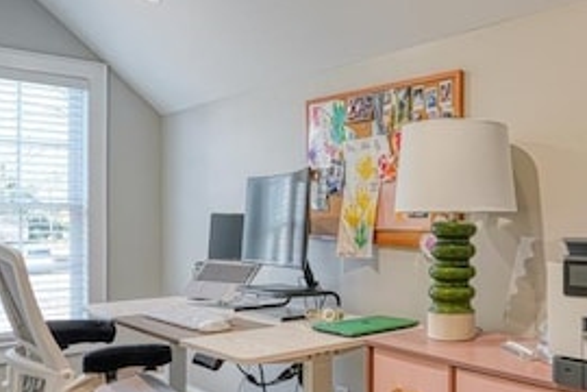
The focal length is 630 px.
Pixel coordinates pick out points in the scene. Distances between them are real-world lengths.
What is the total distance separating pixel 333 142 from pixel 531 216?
1.13 m

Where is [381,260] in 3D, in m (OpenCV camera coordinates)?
(0.40, 0.28, 2.73)

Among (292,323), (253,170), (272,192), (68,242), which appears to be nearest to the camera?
(292,323)

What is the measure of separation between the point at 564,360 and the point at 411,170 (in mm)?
822

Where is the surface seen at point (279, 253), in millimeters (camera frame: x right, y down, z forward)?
(-42, 259, 2872)

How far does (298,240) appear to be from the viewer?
275cm

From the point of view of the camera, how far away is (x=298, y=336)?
2.22 meters

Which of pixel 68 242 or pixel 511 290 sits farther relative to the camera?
pixel 68 242

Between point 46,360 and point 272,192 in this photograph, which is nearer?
point 46,360

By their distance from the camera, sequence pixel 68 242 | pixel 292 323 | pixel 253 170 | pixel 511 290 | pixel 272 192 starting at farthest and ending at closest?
pixel 68 242 → pixel 253 170 → pixel 272 192 → pixel 292 323 → pixel 511 290

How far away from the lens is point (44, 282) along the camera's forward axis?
4259 millimetres

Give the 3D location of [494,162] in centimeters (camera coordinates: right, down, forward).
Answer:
(64, -11, 191)

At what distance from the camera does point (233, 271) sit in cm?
315

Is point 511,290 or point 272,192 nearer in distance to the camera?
point 511,290

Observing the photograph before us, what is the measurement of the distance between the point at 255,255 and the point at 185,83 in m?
1.42

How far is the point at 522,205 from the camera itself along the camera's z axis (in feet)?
6.88

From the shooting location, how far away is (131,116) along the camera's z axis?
454cm

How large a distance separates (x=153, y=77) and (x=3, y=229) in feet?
4.07

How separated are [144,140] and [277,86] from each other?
1.50m

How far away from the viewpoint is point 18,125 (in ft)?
13.7

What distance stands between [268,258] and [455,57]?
1.24 meters

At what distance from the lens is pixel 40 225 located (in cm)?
424

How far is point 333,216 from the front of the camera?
2.95 meters
